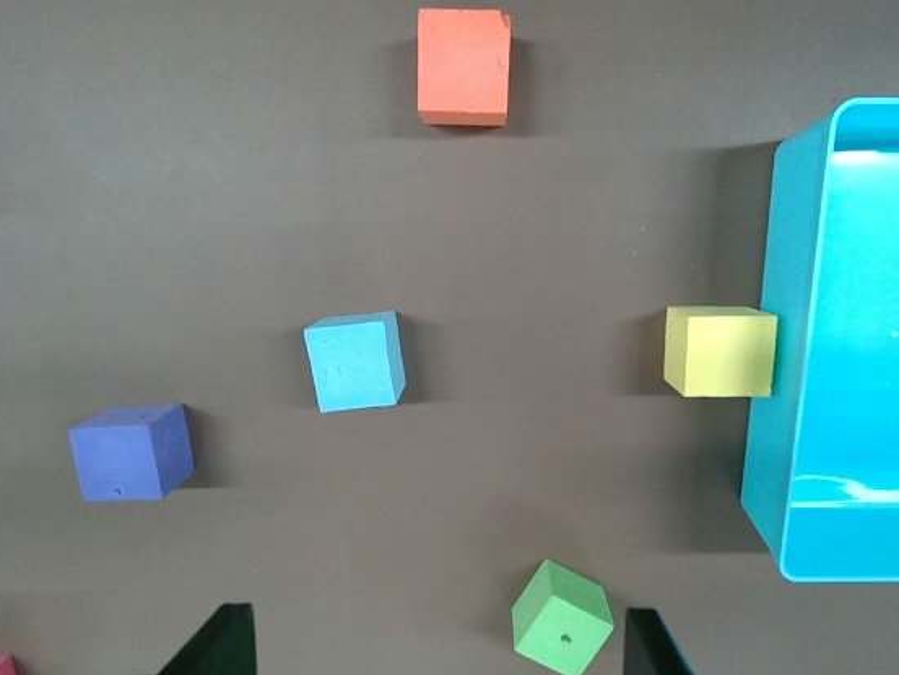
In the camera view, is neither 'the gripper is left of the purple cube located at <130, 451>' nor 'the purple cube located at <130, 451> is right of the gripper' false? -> no
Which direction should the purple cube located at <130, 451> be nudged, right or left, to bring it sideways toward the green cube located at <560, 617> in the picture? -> right
